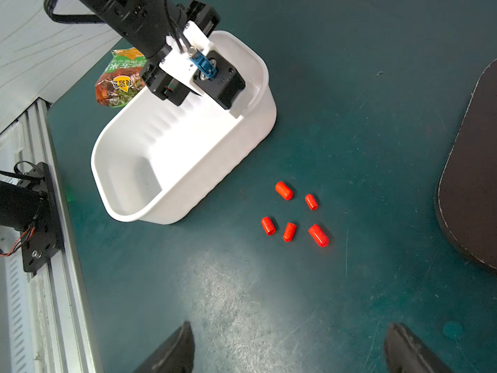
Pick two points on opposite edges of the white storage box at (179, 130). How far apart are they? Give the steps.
True size ~ 17.3 cm
Endpoints: (141, 91), (224, 176)
Size in the image = sqrt((224 - 141)**2 + (176 - 91)**2) = 119 px
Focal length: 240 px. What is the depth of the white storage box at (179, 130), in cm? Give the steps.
Depth = focal length * true size / size in the image = 240 * 17.3 / 119 = 34.9 cm
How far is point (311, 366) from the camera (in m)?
0.228
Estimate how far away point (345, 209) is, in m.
0.268
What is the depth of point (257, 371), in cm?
24.2
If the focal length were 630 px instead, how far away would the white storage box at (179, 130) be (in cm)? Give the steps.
Depth = focal length * true size / size in the image = 630 * 17.3 / 119 = 91.6 cm
